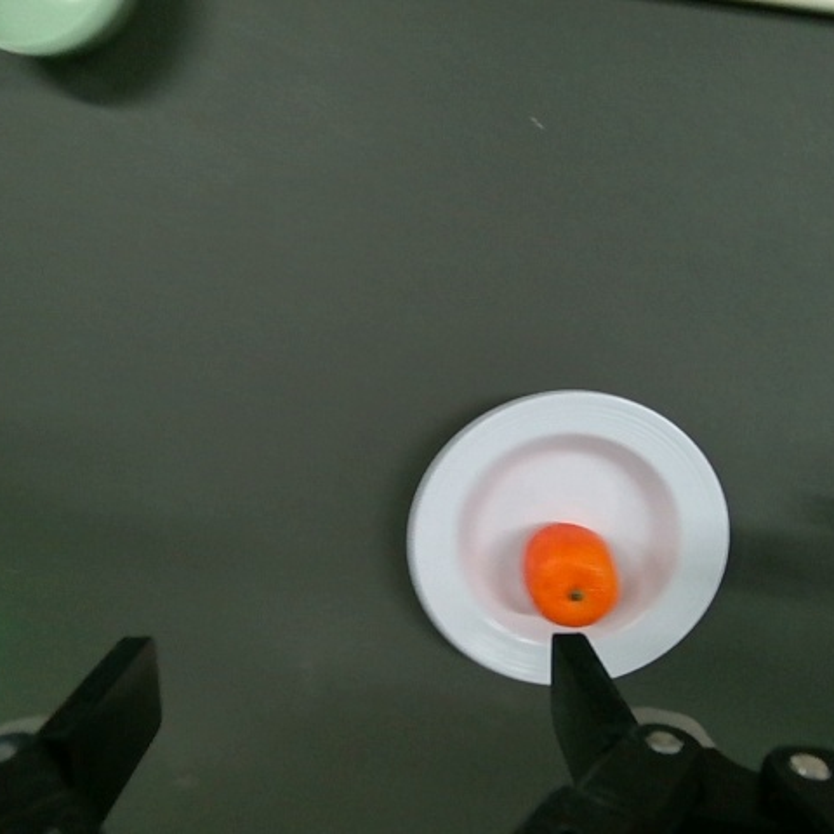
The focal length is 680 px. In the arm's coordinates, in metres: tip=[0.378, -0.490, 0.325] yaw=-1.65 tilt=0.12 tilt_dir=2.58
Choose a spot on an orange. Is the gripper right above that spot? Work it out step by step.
Orange: pixel (570, 572)
Where the gripper would land: (410, 422)
Offset right in the image ~ 0.108 m
Offset up in the image ~ -0.094 m
Image right, in the arm's axes = (cos(yaw), sin(yaw)) = (cos(-1.65), sin(-1.65)) = (-0.079, -0.997)
Image up, in the arm's axes = (-sin(yaw), cos(yaw)) = (0.997, -0.079)
Move = offset right * image right + offset up * image up = 0.108 * (-0.079, -0.997) + (-0.094) * (0.997, -0.079) = (-0.102, -0.100) m
Goal = tip + move = (0.378, -0.490) + (-0.102, -0.100) = (0.276, -0.590) m
Length of the move = sqrt((-0.102)**2 + (-0.100)**2) = 0.143 m
Lined up (within 0.02 m)? 0.143 >= 0.02, so no
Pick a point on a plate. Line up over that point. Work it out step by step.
Plate: pixel (589, 459)
Where the gripper would land: (410, 422)
Offset right in the image ~ 0.127 m
Offset up in the image ~ -0.026 m
Image right, in the arm's axes = (cos(yaw), sin(yaw)) = (cos(-1.65), sin(-1.65)) = (-0.079, -0.997)
Image up, in the arm's axes = (-sin(yaw), cos(yaw)) = (0.997, -0.079)
Move = offset right * image right + offset up * image up = 0.127 * (-0.079, -0.997) + (-0.026) * (0.997, -0.079) = (-0.036, -0.125) m
Goal = tip + move = (0.378, -0.490) + (-0.036, -0.125) = (0.342, -0.615) m
Length of the move = sqrt((-0.036)**2 + (-0.125)**2) = 0.130 m
Lined up before moving (within 0.02 m)? 0.130 >= 0.02, so no
